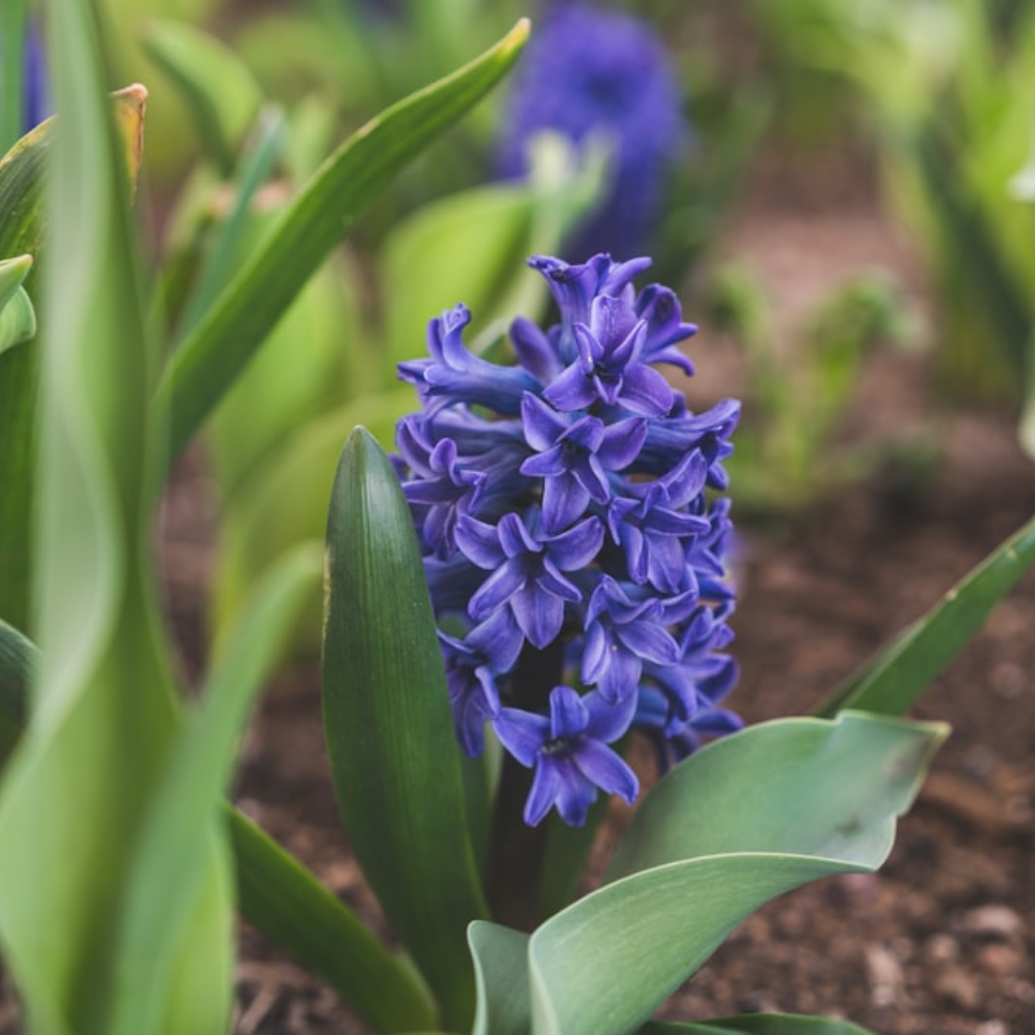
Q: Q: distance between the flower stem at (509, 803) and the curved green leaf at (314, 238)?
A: I get 0.122m.
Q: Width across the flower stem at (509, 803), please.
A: Just about 0.012m.
